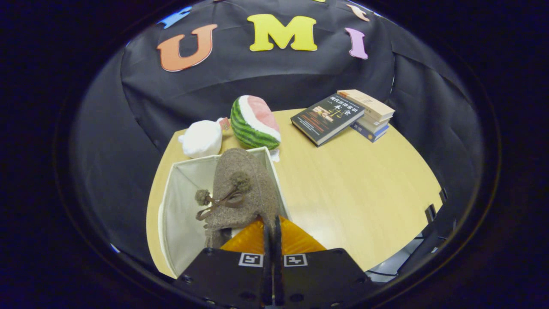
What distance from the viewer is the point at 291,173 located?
394 millimetres

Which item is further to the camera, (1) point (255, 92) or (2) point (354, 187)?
(1) point (255, 92)

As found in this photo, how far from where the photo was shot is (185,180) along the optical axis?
0.790 ft

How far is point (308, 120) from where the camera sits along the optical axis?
0.501 metres

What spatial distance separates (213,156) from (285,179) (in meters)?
0.214

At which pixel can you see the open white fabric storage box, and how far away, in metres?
(182, 214), 0.195 metres

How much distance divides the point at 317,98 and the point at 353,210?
71.1 centimetres

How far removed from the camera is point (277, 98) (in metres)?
0.689

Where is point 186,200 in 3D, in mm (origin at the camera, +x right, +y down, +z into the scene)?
(-190, 102, 224)

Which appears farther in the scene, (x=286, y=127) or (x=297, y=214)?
(x=286, y=127)

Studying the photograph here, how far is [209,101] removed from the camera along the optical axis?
0.603m

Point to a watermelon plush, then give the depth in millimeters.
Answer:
(255,122), 382 millimeters

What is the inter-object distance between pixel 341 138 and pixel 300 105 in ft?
1.249

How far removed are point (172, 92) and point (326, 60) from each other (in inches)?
33.83

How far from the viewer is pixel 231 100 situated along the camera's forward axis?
63.7 cm

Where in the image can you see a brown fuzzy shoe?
(240,189)

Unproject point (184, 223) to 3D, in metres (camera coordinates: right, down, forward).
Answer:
(-0.183, 0.149, 0.190)

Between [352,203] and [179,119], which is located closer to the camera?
[352,203]

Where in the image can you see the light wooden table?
[356,189]

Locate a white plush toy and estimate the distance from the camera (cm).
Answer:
[201,138], 37.1 cm

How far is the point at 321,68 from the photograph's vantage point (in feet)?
1.922

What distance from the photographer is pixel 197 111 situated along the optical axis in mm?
619
